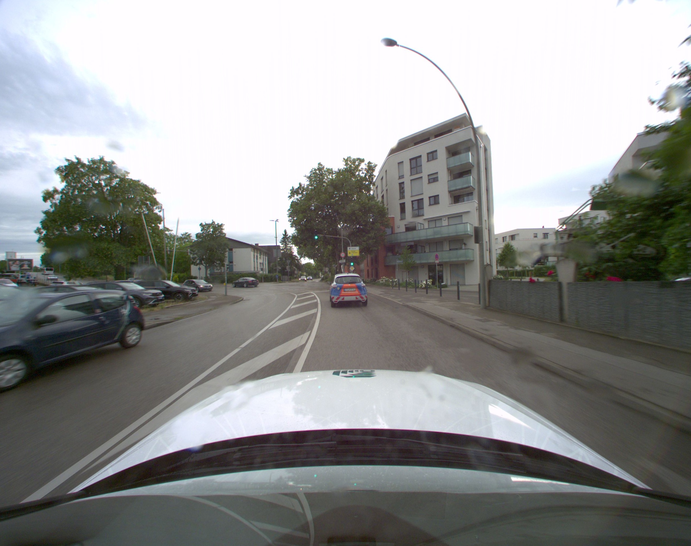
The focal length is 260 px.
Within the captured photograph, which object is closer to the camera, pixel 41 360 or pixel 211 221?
pixel 41 360

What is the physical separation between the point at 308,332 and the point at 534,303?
656cm

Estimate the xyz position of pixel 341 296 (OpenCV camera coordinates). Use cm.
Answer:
(-40, 107, 1124)

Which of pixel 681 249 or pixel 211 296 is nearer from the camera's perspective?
pixel 681 249

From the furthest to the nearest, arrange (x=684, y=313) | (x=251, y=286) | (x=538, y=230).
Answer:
1. (x=538, y=230)
2. (x=251, y=286)
3. (x=684, y=313)

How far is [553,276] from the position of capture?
7.19 m

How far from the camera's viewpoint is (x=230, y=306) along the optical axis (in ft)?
49.3

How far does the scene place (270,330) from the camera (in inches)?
291

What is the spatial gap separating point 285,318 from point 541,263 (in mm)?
9285

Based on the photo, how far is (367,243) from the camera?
31.4 m

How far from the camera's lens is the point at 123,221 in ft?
94.5

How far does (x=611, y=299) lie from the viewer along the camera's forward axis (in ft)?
17.9

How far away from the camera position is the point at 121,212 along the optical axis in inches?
1242

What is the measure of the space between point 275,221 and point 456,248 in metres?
30.0

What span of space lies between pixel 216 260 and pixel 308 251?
19132 millimetres

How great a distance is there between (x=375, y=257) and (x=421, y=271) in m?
7.93

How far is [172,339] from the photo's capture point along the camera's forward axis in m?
6.97

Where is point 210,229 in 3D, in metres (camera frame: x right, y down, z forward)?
(-28.14, -8.41, 51.88)

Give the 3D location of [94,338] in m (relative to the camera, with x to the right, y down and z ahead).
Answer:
(-5.29, 1.36, 5.34)

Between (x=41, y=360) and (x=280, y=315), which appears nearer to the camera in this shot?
(x=41, y=360)

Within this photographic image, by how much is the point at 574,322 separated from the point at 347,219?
1019 inches

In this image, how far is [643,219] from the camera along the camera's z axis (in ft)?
18.9

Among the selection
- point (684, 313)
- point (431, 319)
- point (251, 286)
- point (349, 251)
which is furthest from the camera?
point (251, 286)
